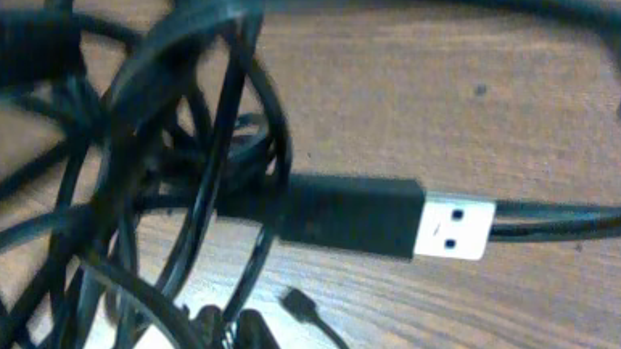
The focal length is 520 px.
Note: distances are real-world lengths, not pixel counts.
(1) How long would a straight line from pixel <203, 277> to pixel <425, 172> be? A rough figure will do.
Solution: approx. 0.18 metres
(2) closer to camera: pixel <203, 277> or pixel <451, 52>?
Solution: pixel <451, 52>
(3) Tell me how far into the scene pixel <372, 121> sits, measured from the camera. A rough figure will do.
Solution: approx. 0.31 metres
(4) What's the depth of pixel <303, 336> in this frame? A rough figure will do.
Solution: approx. 0.33 metres
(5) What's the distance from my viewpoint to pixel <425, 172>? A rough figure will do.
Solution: approx. 0.30 metres
